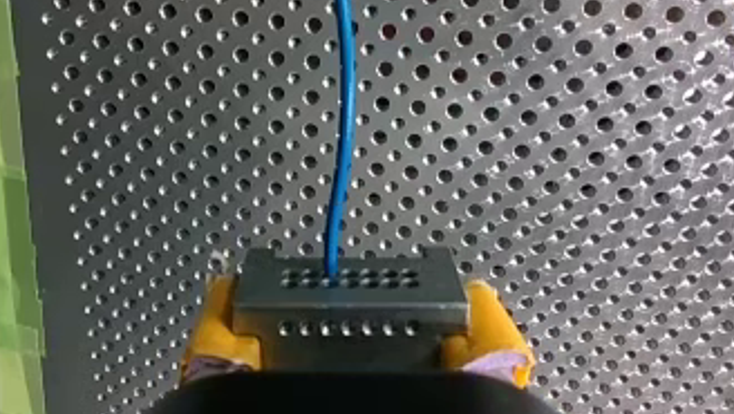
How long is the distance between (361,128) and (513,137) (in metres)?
0.085

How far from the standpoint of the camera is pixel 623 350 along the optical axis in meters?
0.438

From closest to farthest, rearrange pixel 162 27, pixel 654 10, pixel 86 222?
pixel 654 10 → pixel 162 27 → pixel 86 222

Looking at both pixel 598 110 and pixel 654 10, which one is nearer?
pixel 654 10

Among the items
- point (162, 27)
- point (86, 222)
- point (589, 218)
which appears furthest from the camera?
point (86, 222)

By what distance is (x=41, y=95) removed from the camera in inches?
15.46

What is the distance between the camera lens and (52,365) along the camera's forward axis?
0.493m

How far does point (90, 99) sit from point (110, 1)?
2.40 inches

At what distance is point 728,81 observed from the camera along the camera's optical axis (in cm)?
35.4

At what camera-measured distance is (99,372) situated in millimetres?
491

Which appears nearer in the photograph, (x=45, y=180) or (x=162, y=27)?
(x=162, y=27)

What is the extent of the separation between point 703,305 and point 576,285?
7.6 cm

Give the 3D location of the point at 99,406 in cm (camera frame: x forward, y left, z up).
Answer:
(50.8, 20.3, -15.1)

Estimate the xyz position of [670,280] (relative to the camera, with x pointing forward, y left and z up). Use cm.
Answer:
(41.1, -18.0, -4.4)

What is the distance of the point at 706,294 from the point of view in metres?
0.413

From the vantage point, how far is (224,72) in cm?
37.8

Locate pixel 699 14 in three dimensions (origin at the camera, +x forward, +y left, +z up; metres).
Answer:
(0.340, -0.164, 0.095)

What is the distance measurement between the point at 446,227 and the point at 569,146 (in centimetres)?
8.4

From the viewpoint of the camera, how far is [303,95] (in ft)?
1.238

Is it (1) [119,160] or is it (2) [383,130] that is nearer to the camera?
(2) [383,130]

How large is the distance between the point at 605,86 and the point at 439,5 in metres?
0.097

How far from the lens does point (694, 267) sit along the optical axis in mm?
406

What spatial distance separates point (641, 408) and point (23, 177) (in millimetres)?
429
